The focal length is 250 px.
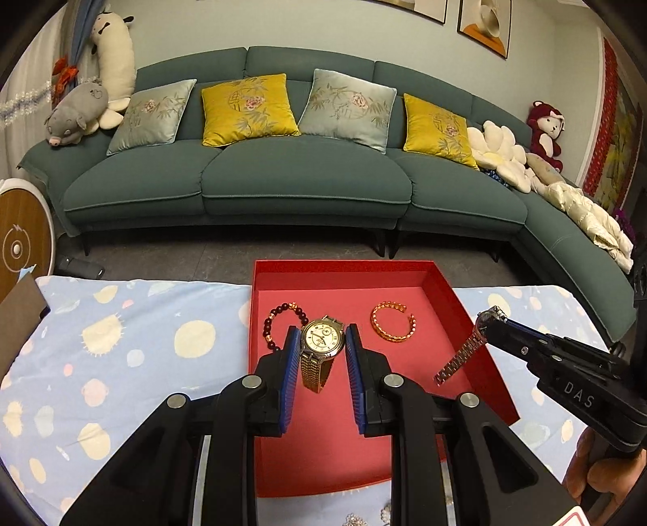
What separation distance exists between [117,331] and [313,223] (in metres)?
0.710

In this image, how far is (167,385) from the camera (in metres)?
0.197

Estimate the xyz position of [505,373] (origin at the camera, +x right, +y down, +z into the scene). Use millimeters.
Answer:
(240, 134, 249)

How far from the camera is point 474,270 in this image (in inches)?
42.59

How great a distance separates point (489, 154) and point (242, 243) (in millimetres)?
1400

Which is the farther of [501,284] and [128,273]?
[501,284]

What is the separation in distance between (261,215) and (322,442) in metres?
0.721

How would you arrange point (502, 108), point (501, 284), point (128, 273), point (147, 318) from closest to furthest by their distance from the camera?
point (147, 318) < point (128, 273) < point (501, 284) < point (502, 108)

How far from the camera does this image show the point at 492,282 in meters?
1.034

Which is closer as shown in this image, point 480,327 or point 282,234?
point 480,327

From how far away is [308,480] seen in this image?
155mm

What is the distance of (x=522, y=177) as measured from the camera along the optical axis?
3.487 ft

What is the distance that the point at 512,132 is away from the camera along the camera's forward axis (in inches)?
48.95

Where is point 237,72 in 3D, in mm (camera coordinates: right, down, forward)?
(-466, -1055, 954)

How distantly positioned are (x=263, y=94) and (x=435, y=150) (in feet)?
2.767

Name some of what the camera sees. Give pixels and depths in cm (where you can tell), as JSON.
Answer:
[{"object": "dark bead bracelet", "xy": [268, 324]}, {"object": "gold chain bangle", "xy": [394, 324]}, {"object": "gold watch", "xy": [324, 338], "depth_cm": 11.4}, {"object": "green sofa", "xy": [299, 178], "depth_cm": 73.3}, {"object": "red open box", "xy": [465, 317], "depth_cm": 25.9}]

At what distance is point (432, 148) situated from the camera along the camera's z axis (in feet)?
3.342

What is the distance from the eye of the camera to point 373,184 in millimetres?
776
